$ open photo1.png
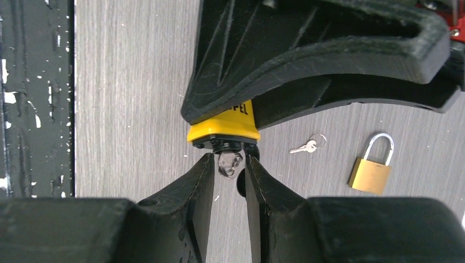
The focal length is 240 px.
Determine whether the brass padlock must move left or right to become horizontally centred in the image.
Left.

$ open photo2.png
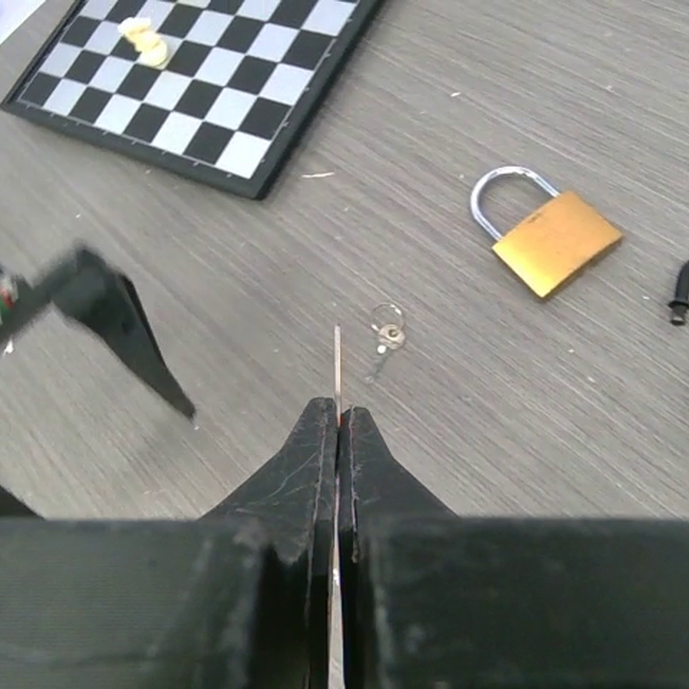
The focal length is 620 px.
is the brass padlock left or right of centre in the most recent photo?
Right.

